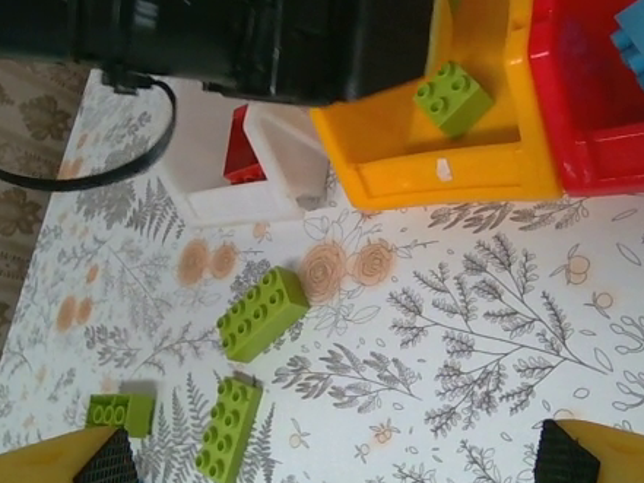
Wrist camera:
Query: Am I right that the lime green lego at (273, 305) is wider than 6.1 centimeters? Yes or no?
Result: no
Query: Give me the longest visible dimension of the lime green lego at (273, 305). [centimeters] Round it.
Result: My estimate is 7 centimeters.
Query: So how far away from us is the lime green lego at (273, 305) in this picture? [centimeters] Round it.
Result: About 36 centimeters from the camera.
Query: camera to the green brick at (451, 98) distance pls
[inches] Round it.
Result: Somewhere near 12 inches.
